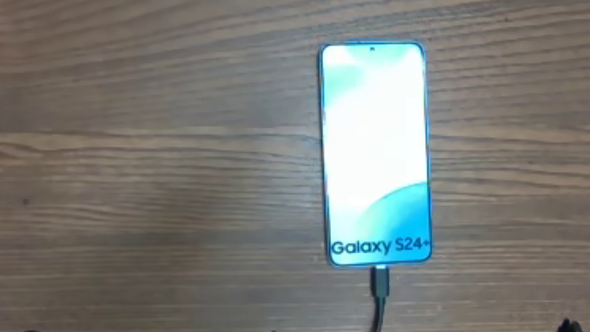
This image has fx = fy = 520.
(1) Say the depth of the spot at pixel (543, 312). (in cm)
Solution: 37.5 cm.
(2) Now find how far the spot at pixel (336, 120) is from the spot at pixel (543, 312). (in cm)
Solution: 21.1 cm.
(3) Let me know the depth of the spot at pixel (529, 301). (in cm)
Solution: 37.5 cm.
